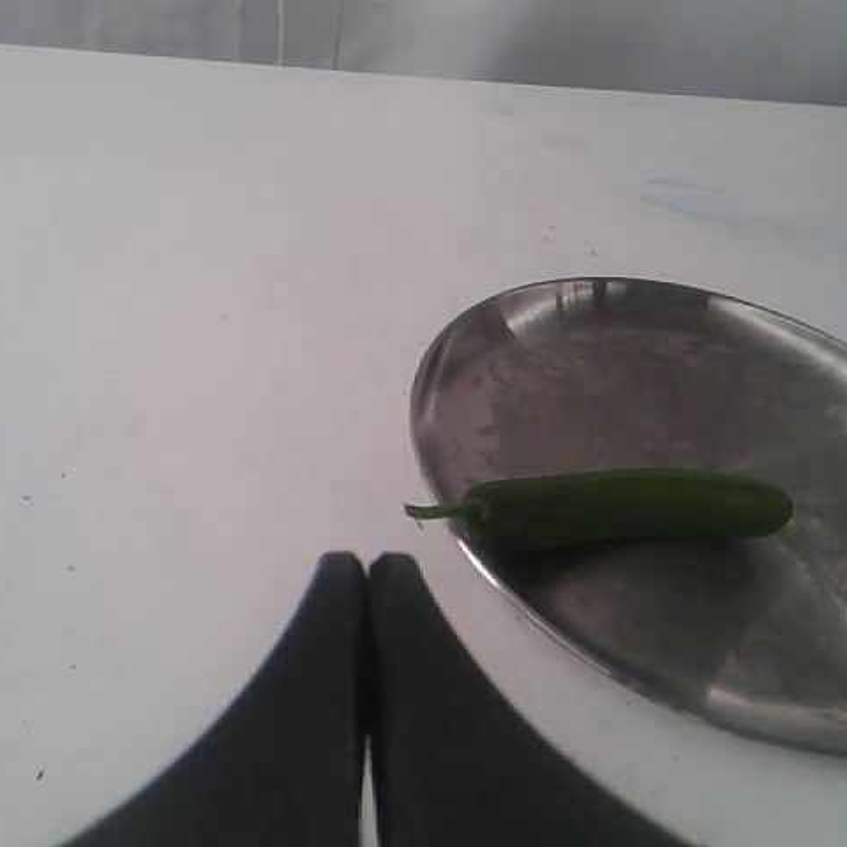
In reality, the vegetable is 2.4 centimetres wide.
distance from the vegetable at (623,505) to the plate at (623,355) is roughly 13.2 centimetres
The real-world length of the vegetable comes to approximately 12.5 centimetres.
